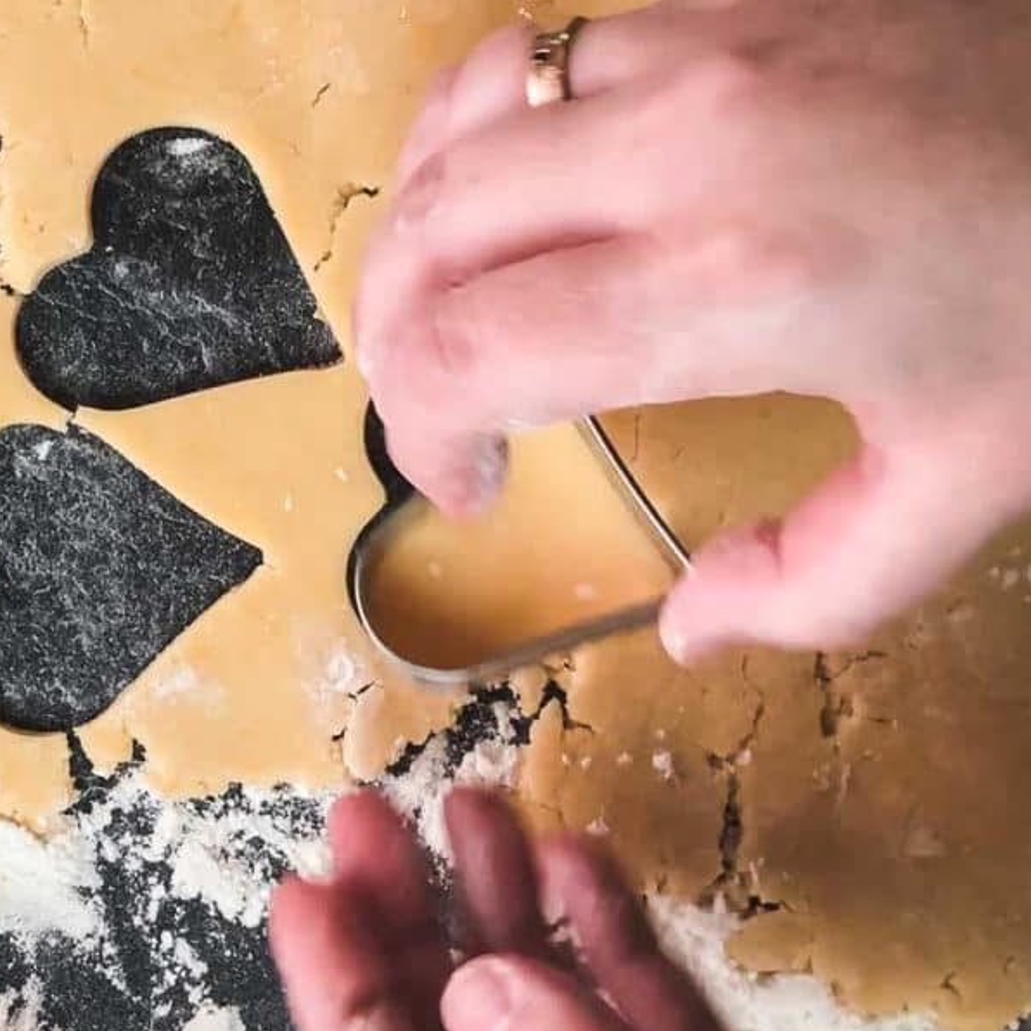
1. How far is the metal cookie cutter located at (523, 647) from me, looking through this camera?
407 mm, roughly.
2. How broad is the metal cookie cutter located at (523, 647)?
roughly 60 mm
